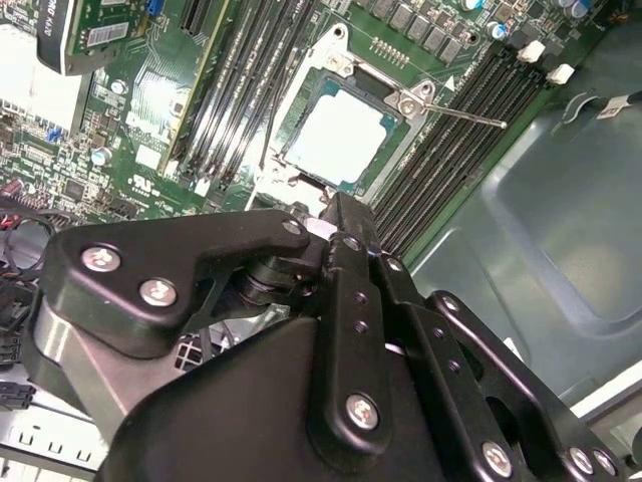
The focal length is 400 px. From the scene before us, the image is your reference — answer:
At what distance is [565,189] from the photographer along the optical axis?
0.627ft

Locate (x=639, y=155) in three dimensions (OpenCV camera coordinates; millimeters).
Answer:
(133, -35, 163)

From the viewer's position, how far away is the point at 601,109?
7.44 inches

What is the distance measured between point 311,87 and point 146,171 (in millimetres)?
116

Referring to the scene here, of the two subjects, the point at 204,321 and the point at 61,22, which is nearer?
the point at 204,321

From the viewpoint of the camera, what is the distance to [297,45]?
208 mm

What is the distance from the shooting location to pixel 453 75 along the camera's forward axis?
215 mm

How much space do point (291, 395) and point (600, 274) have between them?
146 millimetres

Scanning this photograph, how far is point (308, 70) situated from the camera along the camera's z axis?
0.21 metres

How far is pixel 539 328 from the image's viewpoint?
0.546 feet

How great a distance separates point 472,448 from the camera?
0.07 m

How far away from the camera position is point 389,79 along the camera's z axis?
0.21 meters

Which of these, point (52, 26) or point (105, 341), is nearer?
point (105, 341)

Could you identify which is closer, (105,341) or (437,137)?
(105,341)

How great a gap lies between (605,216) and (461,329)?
0.341ft

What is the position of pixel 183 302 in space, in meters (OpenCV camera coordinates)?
(-0.024, 0.011, 0.070)

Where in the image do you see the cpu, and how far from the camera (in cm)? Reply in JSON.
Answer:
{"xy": [338, 136], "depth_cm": 22.6}

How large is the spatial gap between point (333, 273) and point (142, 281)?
0.05 metres
